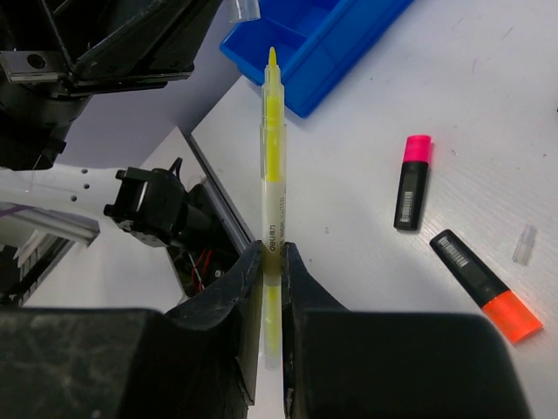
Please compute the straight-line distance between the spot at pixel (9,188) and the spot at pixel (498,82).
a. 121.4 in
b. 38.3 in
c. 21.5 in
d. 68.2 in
c.
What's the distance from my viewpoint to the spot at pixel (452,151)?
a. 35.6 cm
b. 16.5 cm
a.
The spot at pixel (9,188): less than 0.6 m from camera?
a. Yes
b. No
a.
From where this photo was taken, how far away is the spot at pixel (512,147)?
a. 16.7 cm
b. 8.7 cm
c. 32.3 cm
c.
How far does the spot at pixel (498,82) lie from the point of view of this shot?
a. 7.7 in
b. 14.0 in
b.
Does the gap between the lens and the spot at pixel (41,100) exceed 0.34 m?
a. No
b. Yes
a.
